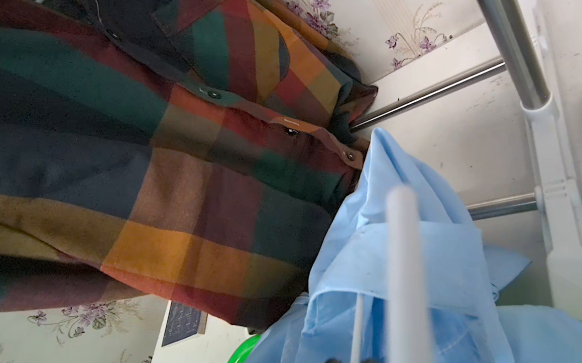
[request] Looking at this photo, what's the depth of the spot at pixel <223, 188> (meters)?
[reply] ~0.305 meters
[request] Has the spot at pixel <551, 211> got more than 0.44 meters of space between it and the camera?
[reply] no
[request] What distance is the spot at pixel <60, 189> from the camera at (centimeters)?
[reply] ~25.6 centimeters
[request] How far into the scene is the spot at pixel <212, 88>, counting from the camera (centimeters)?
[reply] ~35.6 centimeters
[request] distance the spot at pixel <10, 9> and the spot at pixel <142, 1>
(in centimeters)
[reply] ~10.5 centimeters
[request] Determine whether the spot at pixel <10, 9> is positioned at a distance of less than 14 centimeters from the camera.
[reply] no
